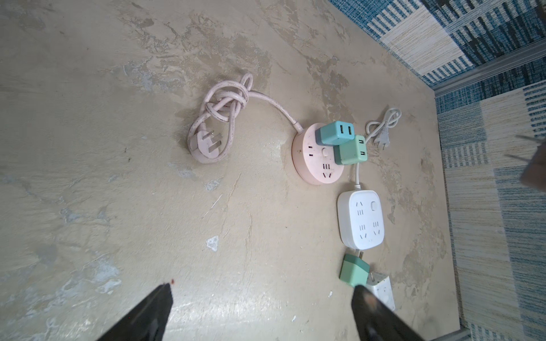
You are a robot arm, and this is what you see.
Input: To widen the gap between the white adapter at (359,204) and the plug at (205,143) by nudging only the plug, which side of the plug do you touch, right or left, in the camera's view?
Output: right
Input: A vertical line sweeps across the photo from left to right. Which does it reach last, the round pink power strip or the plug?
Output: the round pink power strip
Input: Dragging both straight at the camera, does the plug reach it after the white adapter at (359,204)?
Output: no
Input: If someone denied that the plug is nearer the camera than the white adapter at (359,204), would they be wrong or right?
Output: wrong
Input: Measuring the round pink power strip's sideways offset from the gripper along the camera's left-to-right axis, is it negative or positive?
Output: positive
